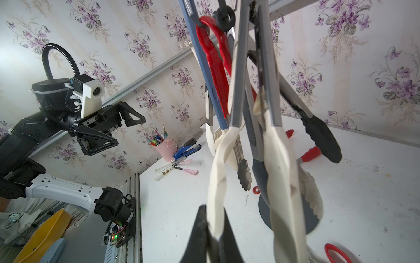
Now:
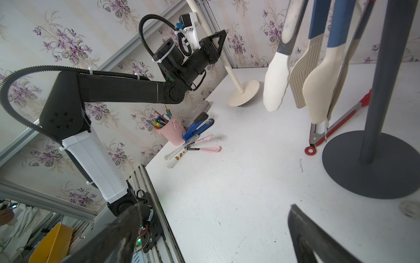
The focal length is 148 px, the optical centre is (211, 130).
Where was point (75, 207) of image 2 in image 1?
hidden
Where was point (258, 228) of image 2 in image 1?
hidden
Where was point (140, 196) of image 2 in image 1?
[128, 199]
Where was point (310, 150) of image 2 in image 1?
[257, 190]
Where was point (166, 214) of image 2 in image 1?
[142, 219]
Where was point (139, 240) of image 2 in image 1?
[116, 236]
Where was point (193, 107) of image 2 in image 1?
[189, 131]
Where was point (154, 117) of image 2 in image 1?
[155, 134]
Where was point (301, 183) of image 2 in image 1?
[241, 215]
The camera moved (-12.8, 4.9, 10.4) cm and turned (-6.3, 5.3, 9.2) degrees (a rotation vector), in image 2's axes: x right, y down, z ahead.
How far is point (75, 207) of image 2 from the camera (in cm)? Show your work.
Match in image 1: hidden, so can't triangulate
Estimated depth ≈ 63.8 cm
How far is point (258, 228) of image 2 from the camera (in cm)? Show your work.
Match in image 1: hidden, so can't triangulate
Estimated depth ≈ 32.1 cm
